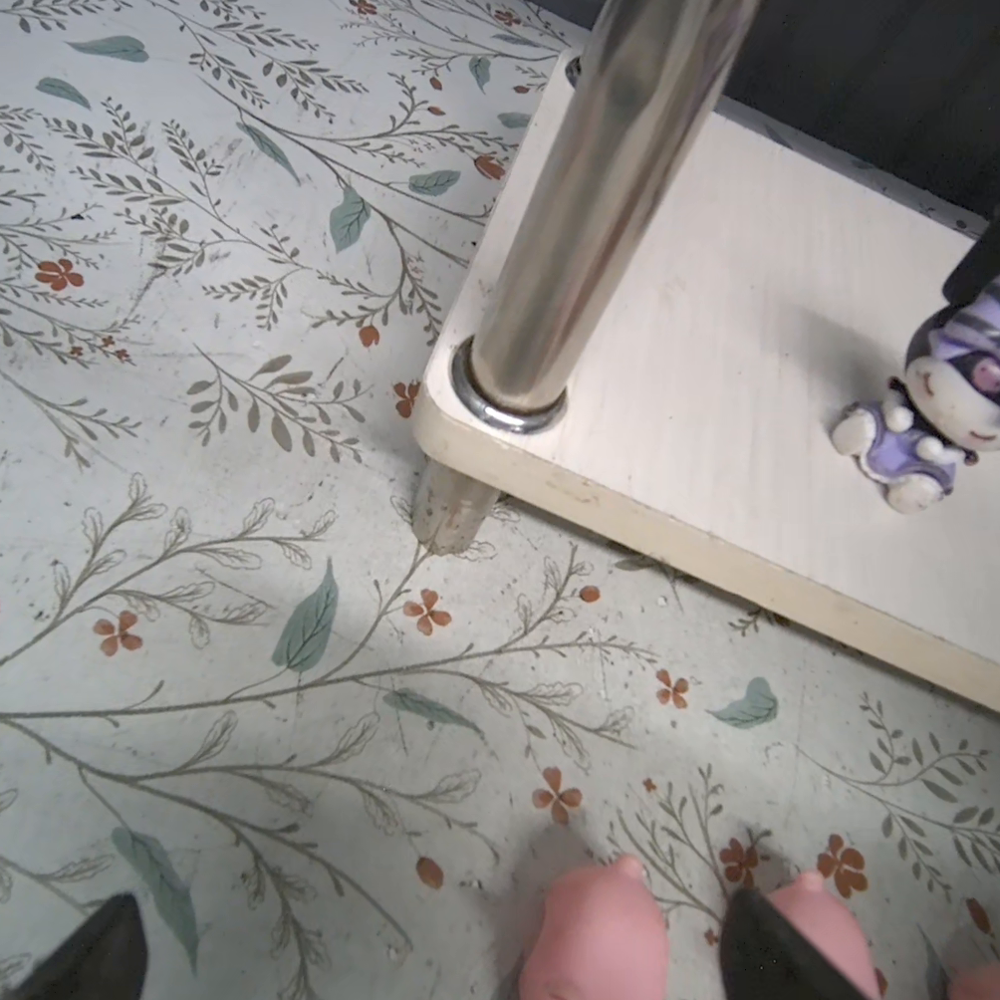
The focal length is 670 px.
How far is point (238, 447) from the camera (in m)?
0.217
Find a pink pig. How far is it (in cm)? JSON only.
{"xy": [594, 981], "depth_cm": 14.9}
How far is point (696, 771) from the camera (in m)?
0.206
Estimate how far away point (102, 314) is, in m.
0.228
